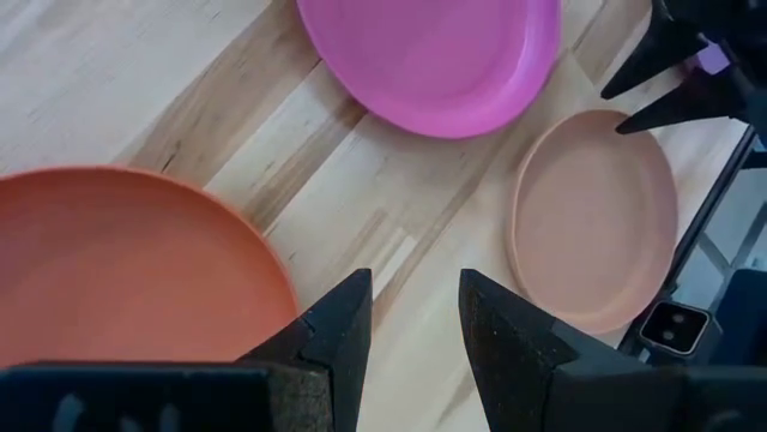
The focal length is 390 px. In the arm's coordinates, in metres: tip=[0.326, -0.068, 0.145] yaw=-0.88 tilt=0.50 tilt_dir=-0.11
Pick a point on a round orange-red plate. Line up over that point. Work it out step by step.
Round orange-red plate: at (121, 264)
Going straight down, the gripper lands at: (314, 247)
Error right in the picture ≈ -0.108 m
Error up in the picture ≈ -0.007 m
Picture right, in the arm's axes = (cos(yaw), sin(yaw)) = (cos(-0.88), sin(-0.88)) = (0.637, -0.771)
Picture up, in the arm's axes = (-sin(yaw), cos(yaw)) = (0.771, 0.637)
Move = error right · picture right + error up · picture up = -0.108 · (0.637, -0.771) + (-0.007) · (0.771, 0.637) = (-0.074, 0.079) m
Goal = tip + move = (0.326, -0.068) + (-0.074, 0.079) = (0.252, 0.011) m
Distance to move = √((-0.074)² + 0.079²) = 0.108 m
Lined up to begin with (within 0.02 m)? 0.108 ≥ 0.02, so no
